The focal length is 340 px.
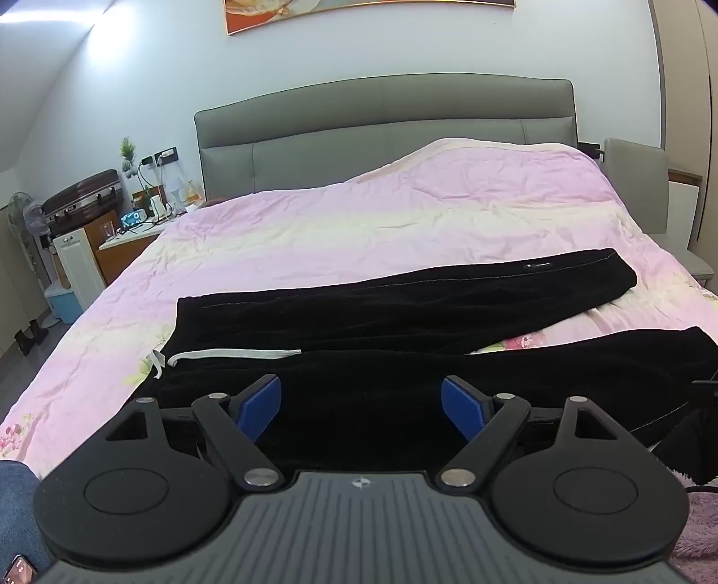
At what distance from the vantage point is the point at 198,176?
1608 mm

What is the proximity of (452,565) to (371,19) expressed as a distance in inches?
70.45

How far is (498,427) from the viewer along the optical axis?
0.258 feet

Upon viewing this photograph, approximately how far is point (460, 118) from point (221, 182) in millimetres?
1164

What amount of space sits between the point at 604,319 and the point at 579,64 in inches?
61.73

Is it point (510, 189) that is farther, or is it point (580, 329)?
point (510, 189)

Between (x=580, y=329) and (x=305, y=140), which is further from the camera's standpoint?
(x=305, y=140)

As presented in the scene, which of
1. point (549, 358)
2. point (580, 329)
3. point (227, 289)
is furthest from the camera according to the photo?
point (227, 289)

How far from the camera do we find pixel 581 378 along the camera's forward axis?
0.377m

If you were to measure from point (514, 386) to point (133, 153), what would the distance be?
2.183 m

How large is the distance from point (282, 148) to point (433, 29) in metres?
0.941

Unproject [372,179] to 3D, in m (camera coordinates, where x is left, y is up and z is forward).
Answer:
(-0.049, 0.500, 1.260)

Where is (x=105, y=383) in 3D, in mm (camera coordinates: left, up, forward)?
(438, -135, 443)

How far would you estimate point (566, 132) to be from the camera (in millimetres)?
1243

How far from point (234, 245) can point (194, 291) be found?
244 mm

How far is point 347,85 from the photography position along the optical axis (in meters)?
1.273

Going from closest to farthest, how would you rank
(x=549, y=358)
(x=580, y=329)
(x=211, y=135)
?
(x=549, y=358)
(x=580, y=329)
(x=211, y=135)

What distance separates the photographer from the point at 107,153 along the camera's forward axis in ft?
4.950

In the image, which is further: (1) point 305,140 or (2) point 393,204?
(1) point 305,140

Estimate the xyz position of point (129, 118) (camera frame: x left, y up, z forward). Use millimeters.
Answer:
(1371, 1110, 1406)

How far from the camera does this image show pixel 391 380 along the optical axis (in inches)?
16.10

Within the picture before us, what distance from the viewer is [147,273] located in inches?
31.77

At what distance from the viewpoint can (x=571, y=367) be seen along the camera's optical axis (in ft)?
1.298
